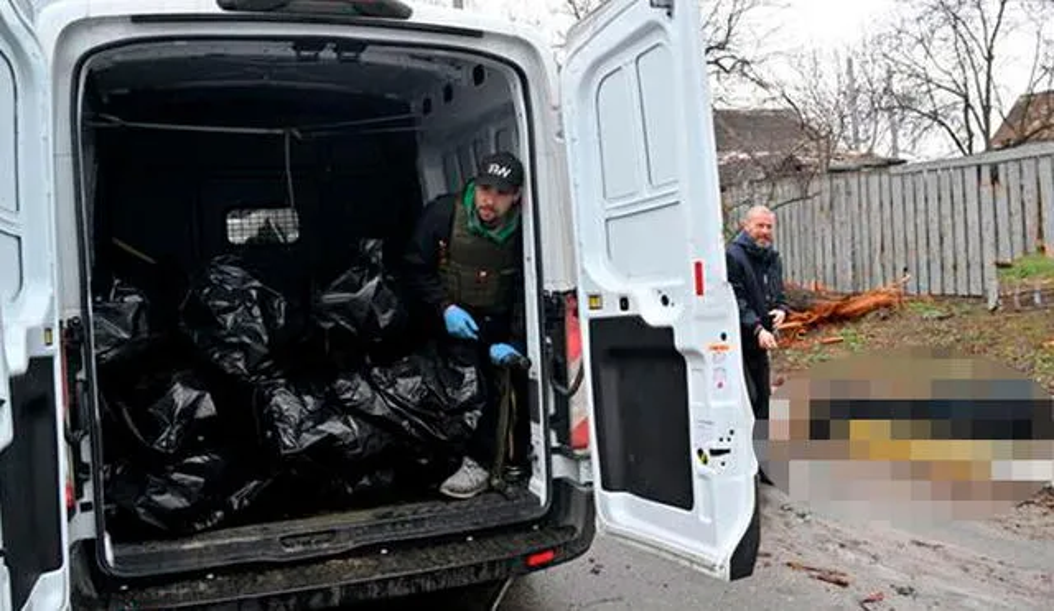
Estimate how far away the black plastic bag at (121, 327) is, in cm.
366.6
